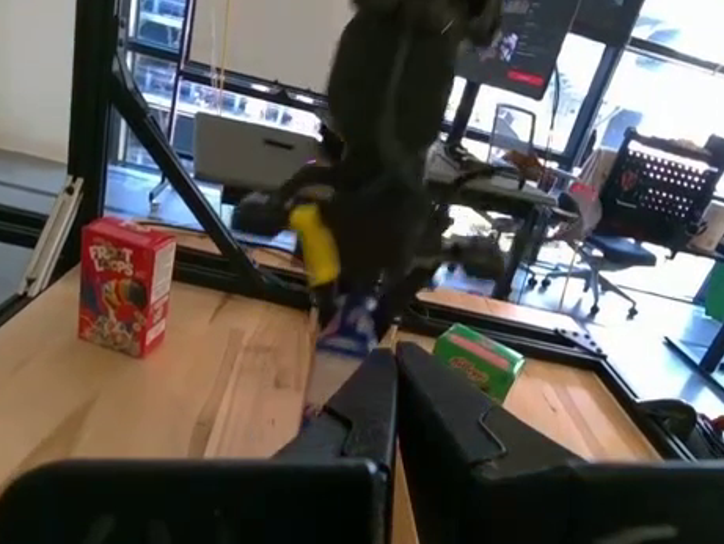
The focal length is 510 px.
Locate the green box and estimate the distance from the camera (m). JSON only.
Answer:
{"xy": [481, 360], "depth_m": 0.435}

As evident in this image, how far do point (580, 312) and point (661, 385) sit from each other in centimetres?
79.6

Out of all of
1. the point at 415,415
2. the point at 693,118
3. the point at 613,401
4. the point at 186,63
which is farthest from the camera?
the point at 693,118

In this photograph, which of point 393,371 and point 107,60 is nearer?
point 393,371

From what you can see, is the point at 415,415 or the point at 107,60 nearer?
the point at 415,415

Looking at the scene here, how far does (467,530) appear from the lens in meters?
0.061

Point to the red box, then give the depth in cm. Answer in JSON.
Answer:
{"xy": [124, 286], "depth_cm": 47.2}

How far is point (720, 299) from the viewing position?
367.5 cm

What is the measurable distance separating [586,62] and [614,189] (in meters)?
1.770

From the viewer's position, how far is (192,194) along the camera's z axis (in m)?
0.615

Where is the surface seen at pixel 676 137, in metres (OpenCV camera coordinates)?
(1.336, -0.571, 2.186)

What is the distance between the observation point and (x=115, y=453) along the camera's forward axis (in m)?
0.388

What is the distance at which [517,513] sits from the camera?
47 millimetres

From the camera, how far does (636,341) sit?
323.0 cm

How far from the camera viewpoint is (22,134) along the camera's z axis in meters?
3.374

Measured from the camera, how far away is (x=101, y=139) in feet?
1.913

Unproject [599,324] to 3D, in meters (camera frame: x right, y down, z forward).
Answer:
(1.548, 0.344, 3.354)

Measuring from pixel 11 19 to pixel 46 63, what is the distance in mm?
296

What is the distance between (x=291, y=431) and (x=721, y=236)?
2552 mm
